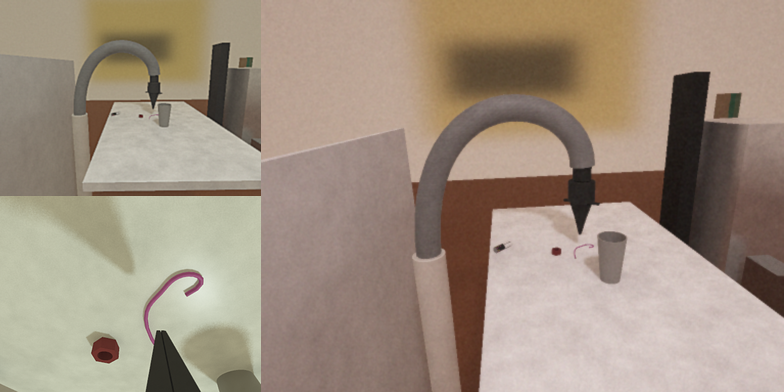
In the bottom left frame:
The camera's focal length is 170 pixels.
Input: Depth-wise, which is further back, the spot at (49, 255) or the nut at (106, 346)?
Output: The nut at (106, 346) is further.
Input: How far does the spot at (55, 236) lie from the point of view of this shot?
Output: Around 11.6 centimetres.
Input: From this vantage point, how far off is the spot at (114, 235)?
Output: Depth: 11.4 centimetres.
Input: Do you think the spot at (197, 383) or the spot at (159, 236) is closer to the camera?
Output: That would be the spot at (159, 236).
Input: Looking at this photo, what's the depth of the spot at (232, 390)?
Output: About 19.9 centimetres.
